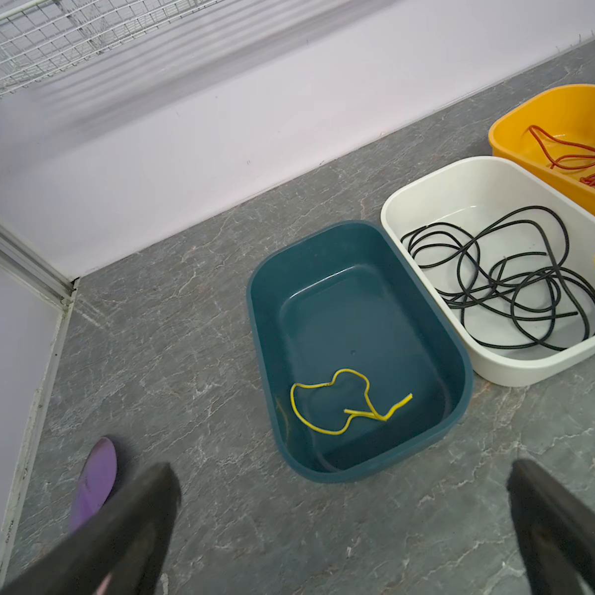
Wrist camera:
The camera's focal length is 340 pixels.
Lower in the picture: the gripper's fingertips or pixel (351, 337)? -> the gripper's fingertips
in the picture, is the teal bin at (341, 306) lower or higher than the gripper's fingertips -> higher
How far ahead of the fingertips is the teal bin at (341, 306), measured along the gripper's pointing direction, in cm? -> roughly 29.0 cm
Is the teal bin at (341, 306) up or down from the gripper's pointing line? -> down
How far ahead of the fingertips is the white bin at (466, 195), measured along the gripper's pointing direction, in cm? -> roughly 37.0 cm
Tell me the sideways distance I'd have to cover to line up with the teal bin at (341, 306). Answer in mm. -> right 11 mm
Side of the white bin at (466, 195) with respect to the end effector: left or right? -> right
